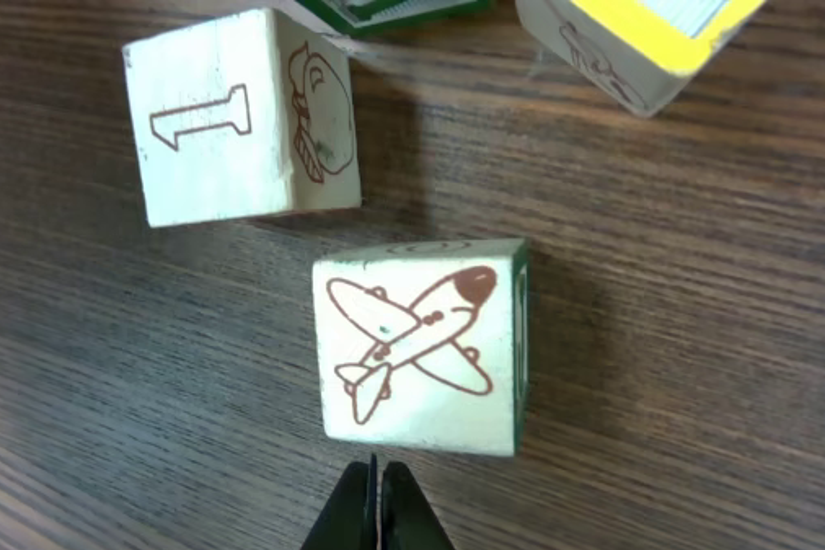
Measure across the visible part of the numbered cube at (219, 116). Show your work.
Real span ≈ 3.9 cm
Edge pixels: (132, 126), (351, 103)
Span in the image = √((351 − 132)² + (126 − 103)²) = 220 px
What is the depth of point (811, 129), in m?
0.082
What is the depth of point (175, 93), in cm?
8.3
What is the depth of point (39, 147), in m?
0.134
